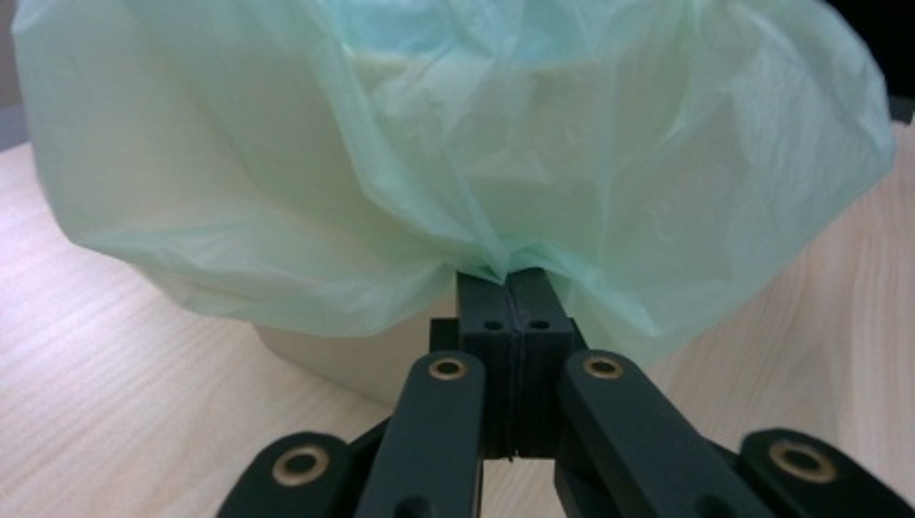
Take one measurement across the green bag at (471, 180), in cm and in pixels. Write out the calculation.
Real size ≈ 17.8 cm
Edge pixels: (42, 180), (875, 180)
Size in the image = 875 - 42 = 833 px
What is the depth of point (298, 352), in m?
0.207
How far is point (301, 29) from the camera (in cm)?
8.4
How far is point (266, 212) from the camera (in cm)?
10.6
